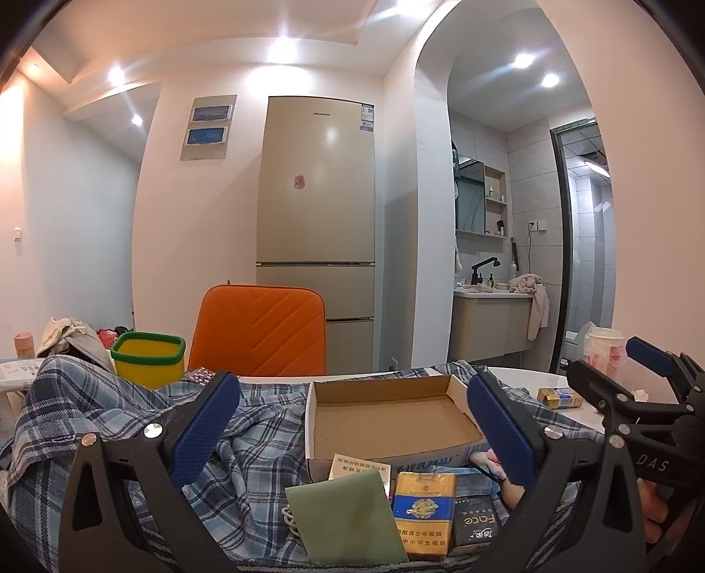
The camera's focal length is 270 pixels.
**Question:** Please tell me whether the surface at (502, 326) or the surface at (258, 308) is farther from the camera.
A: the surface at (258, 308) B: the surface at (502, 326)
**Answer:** B

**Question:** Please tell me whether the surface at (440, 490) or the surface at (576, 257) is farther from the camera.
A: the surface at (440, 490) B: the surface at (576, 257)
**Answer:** B

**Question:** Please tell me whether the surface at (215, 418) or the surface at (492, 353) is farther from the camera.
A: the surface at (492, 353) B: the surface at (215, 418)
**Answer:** A

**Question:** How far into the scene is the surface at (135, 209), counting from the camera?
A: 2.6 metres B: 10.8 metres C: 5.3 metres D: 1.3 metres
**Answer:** D

